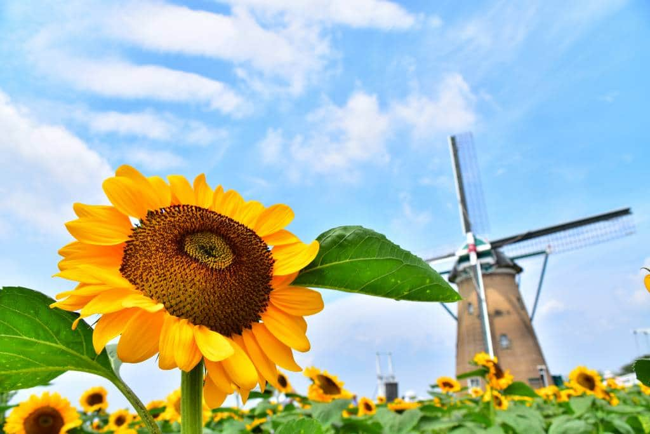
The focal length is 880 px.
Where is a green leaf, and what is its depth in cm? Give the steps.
Position in the image: (372, 267)
Edge pixels: (317, 255), (459, 296)
Size in the image = √((459 - 317)² + (296 - 255)²) = 148 px
Real size ≈ 10.6 cm
Distance from the camera = focal length · real size / size in the image = 880 · 10.6 / 148 = 63.0 cm
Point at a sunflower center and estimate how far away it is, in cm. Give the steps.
Position in the image: (200, 267)
Edge pixels: (131, 234), (268, 300)
Size in the image = √((268 - 131)² + (300 - 234)²) = 152 px
Real size ≈ 10.7 cm
Distance from the camera = focal length · real size / size in the image = 880 · 10.7 / 152 = 61.9 cm
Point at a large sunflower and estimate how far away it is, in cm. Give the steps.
Position in the image: (191, 279)
Edge pixels: (68, 222), (308, 342)
Size in the image = √((308 - 68)² + (342 - 222)²) = 268 px
Real size ≈ 18.9 cm
Distance from the camera = focal length · real size / size in the image = 880 · 18.9 / 268 = 62.1 cm
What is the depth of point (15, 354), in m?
0.594
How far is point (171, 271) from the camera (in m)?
0.605
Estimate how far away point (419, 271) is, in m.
0.624
